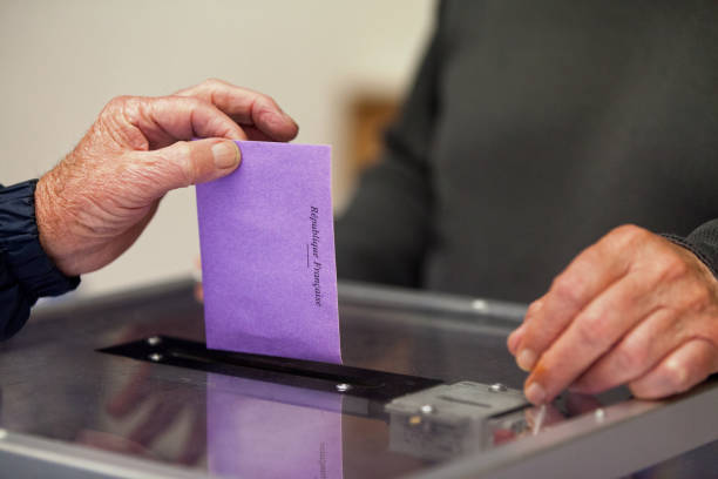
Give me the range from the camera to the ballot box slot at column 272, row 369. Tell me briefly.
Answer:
That's 89.7 cm.
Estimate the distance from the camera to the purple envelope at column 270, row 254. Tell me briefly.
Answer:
I'd say 87.2 cm.
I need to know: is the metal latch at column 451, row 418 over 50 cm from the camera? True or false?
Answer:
true
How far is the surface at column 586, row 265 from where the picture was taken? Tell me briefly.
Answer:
Maybe 78.8 cm.
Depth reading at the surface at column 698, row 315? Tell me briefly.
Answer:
The surface at column 698, row 315 sits about 80.5 cm away.
